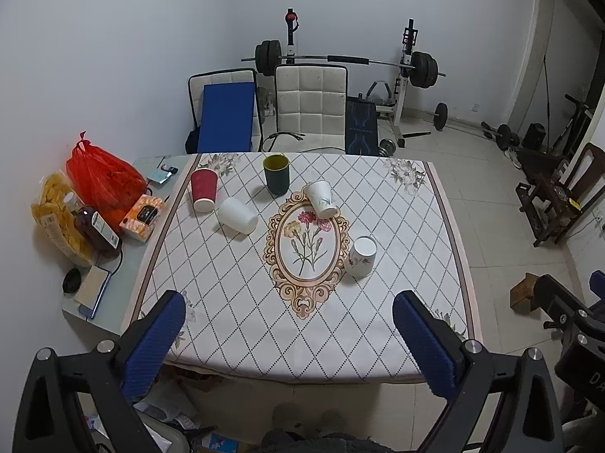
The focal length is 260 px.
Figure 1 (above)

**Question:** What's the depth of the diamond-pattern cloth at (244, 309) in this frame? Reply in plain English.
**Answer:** The depth of the diamond-pattern cloth at (244, 309) is 57.0 cm.

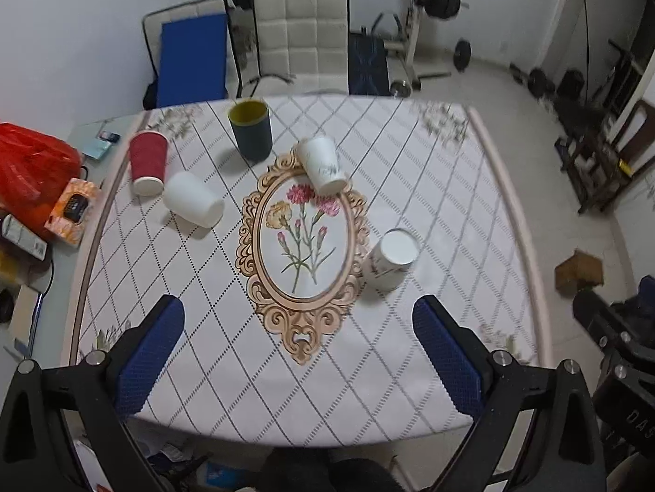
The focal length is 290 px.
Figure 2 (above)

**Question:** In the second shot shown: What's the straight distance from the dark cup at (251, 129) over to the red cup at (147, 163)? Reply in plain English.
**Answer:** A string stretched from the dark cup at (251, 129) to the red cup at (147, 163) would measure 22.1 cm.

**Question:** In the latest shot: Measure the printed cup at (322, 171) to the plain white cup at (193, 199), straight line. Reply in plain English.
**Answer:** The distance of the printed cup at (322, 171) from the plain white cup at (193, 199) is about 22.1 cm.

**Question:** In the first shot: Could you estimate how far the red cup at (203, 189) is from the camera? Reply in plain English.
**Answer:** The red cup at (203, 189) lies at roughly 73.5 cm from the camera.

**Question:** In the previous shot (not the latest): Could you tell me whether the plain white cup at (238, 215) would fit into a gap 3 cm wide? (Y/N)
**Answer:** N.

